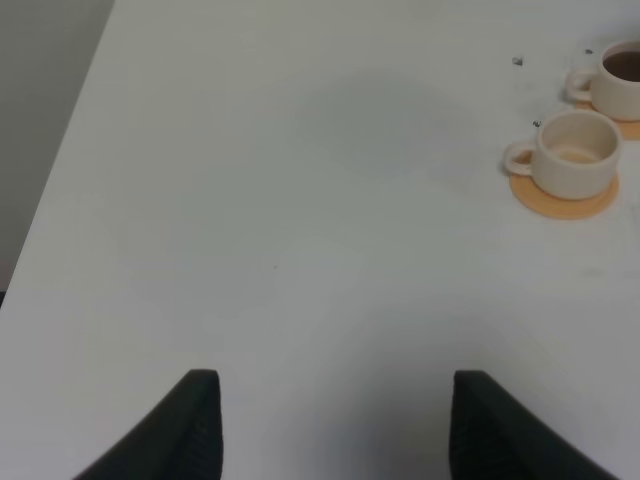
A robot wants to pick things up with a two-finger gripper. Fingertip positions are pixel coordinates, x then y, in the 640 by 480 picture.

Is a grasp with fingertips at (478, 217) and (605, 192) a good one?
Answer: No

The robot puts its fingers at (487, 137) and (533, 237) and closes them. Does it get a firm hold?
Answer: No

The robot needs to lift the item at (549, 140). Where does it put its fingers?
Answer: [[534, 125], [590, 224]]

